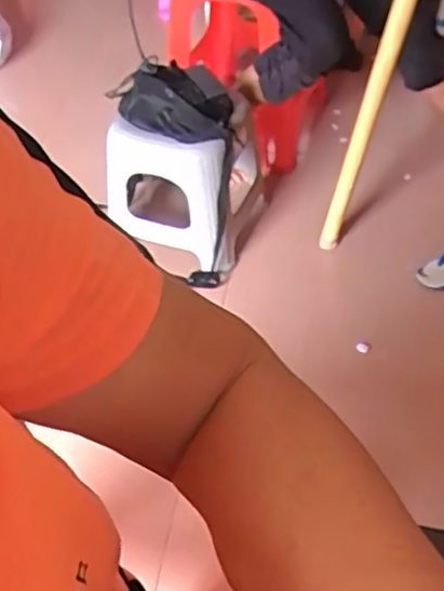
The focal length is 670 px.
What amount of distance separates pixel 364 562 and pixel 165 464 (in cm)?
12.7

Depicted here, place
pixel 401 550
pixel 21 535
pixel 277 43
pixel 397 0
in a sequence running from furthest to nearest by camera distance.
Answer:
pixel 277 43 > pixel 397 0 > pixel 401 550 > pixel 21 535

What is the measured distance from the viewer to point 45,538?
0.244 m

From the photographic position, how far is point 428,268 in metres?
1.512

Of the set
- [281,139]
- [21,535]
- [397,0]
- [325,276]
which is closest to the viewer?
[21,535]

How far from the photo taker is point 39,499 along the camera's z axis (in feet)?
0.788

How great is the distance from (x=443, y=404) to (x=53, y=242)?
1238mm

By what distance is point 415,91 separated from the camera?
1.602 metres

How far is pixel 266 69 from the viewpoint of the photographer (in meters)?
1.397

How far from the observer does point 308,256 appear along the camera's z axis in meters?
1.556

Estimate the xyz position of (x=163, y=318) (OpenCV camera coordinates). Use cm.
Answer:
(-2.8, 1.1, 32.0)

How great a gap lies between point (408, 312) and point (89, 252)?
50.61 inches

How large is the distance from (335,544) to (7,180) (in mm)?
187

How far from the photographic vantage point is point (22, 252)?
241 millimetres

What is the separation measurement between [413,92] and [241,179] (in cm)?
44.8

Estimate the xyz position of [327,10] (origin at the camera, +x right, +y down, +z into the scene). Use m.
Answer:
(0.191, -0.514, 1.237)

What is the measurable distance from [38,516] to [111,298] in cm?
8.8

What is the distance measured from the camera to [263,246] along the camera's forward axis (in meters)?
1.580

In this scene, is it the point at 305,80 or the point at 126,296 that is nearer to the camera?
the point at 126,296

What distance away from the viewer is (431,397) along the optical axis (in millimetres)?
1385

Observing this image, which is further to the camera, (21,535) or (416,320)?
(416,320)

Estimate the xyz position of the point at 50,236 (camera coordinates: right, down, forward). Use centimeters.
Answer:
(-6.5, -2.2, 25.3)

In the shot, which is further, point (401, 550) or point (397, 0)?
point (397, 0)
